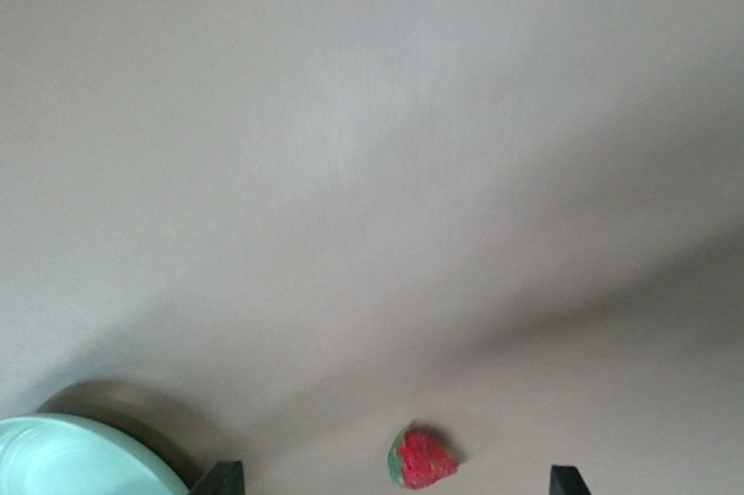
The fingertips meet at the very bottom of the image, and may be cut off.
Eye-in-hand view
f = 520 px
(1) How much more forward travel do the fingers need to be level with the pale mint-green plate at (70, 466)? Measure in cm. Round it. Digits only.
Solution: 20
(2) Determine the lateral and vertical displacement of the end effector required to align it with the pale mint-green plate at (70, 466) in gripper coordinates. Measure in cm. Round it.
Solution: left: 25, then down: 9
